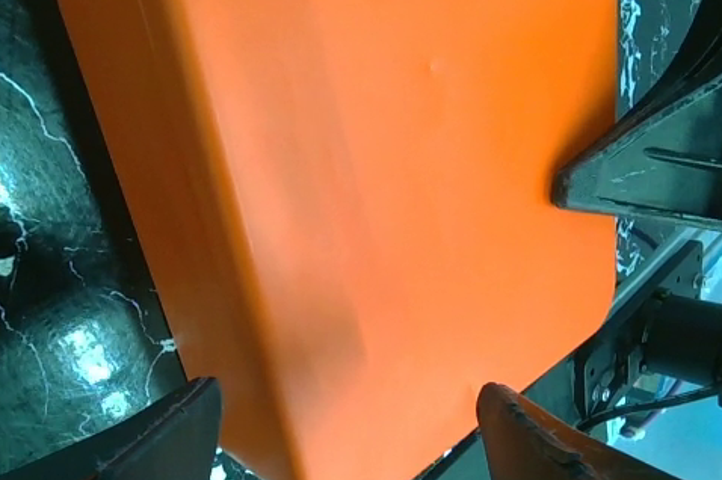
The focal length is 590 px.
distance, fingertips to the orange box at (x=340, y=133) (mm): 68
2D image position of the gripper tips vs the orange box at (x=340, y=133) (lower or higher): lower
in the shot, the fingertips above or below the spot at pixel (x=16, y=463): above
